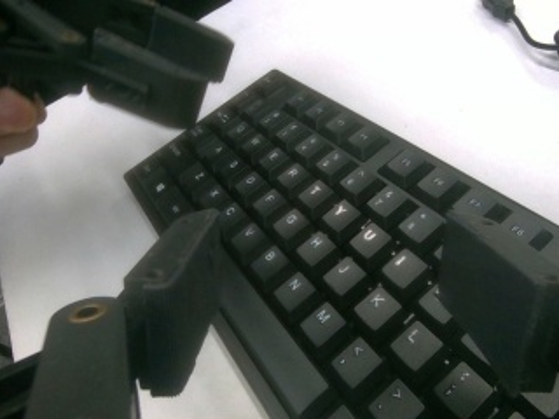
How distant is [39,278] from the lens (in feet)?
0.763

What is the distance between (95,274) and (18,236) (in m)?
0.085

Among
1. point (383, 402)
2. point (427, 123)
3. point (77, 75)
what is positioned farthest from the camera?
point (427, 123)

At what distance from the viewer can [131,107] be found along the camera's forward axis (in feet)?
0.489

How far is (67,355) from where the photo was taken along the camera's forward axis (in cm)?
5.7

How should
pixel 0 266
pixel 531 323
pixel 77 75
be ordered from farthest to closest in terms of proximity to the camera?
pixel 0 266, pixel 77 75, pixel 531 323

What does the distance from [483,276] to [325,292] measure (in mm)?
82

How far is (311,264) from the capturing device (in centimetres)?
16.0

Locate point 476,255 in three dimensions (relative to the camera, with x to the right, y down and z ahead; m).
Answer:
(0.044, 0.010, 0.082)

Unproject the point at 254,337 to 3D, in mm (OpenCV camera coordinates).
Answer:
(-10, 51, 151)

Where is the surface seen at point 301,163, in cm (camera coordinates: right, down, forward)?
(1.2, -2.5, 20.4)

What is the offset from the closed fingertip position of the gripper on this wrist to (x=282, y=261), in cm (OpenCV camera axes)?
(-1.3, 1.4, 5.5)

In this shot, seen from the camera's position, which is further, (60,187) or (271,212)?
(60,187)

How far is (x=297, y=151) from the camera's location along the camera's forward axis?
8.05 inches

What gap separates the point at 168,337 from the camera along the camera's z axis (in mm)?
70

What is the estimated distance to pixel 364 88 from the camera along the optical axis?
0.848 ft

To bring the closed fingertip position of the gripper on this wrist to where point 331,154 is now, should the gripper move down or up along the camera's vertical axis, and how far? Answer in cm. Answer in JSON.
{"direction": "up", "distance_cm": 3.7}

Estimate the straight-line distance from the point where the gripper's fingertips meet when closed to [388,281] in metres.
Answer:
0.049

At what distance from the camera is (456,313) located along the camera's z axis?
0.294 feet

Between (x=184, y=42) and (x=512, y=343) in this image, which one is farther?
(x=184, y=42)

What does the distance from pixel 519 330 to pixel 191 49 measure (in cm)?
17.7

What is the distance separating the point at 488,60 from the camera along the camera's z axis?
0.240 metres

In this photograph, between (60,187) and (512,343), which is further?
(60,187)

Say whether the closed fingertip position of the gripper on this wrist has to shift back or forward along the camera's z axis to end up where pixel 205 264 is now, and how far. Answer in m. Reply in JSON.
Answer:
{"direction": "back", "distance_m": 0.022}

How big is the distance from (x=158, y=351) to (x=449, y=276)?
0.069m

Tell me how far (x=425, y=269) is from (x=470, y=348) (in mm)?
32

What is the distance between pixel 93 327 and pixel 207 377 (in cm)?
11.6
